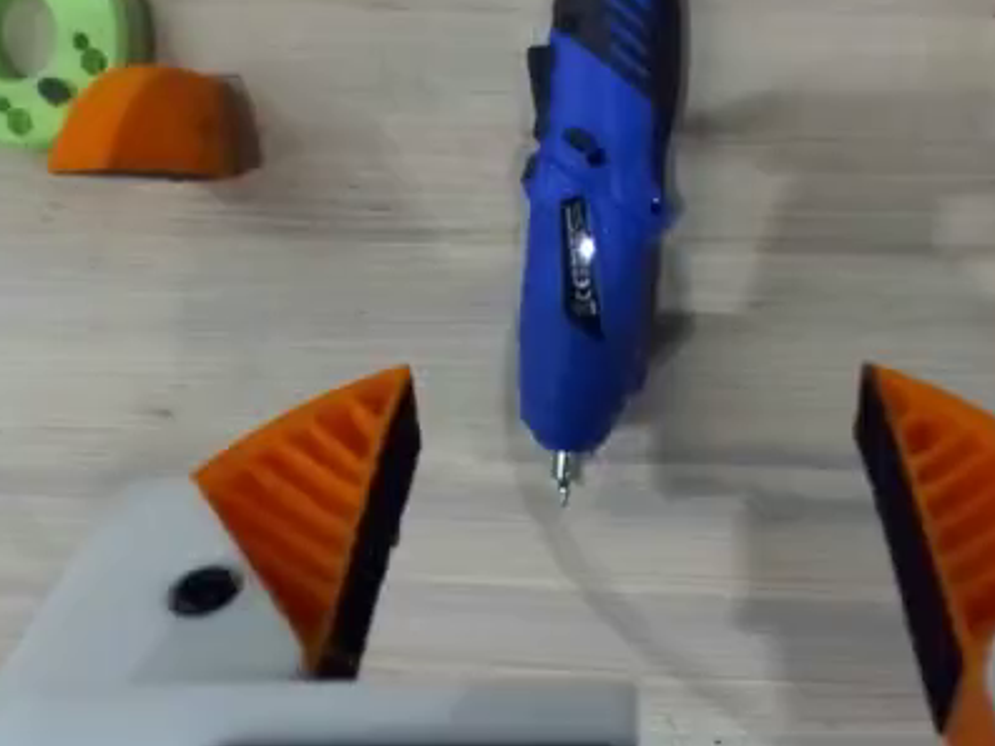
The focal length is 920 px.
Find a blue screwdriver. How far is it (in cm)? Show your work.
Location: (606, 66)
Endpoints: (527, 202), (673, 208)
Size in pixels = √((673 − 527)² + (208 − 202)²) = 146 px
True size ≈ 5.3 cm
Depth = focal length × true size ÷ size in pixels = 920 × 5.3 ÷ 146 = 33.4 cm
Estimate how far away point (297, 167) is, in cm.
37.1
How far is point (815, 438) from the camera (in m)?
0.378
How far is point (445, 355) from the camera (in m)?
0.380
